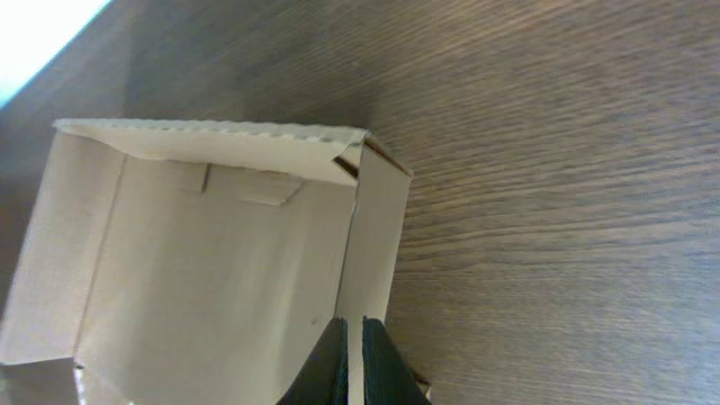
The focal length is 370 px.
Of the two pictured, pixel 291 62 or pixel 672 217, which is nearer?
pixel 672 217

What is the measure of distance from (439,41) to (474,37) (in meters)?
0.017

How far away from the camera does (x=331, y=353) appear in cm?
7.2

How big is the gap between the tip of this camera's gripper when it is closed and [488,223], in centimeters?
10.7

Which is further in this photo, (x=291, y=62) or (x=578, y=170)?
(x=291, y=62)

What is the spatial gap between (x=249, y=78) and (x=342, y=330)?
0.207m

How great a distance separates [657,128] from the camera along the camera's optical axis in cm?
13.9

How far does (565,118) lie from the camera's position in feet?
0.505

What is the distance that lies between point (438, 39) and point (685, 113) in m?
0.103

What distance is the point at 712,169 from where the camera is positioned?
132mm

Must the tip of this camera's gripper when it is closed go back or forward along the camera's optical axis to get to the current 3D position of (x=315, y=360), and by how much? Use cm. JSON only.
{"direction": "back", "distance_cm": 2.6}

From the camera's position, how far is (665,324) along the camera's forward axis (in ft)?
0.481

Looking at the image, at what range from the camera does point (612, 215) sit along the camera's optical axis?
150mm

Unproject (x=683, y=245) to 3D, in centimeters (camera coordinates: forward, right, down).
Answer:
(14.0, 12.7, 1.7)

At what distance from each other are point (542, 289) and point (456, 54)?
11.8cm

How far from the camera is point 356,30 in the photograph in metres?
0.198

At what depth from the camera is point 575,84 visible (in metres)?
0.150

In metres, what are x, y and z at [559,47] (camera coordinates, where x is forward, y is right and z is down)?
(0.151, 0.085, -0.064)

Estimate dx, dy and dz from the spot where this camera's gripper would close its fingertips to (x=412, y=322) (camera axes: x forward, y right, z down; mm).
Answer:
(113, 32, 34)

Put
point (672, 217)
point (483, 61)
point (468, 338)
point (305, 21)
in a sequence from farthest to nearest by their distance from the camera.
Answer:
point (305, 21), point (468, 338), point (483, 61), point (672, 217)

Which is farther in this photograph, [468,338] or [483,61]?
[468,338]

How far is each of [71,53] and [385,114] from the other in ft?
1.183

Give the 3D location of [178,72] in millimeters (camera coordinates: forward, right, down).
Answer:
(281, -138, -100)

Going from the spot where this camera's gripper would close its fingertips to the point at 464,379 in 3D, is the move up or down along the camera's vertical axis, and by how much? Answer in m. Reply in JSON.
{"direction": "down", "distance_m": 0.062}

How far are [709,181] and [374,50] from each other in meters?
0.154

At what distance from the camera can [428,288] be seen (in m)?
0.199

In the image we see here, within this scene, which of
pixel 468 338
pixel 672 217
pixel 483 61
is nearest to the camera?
pixel 672 217
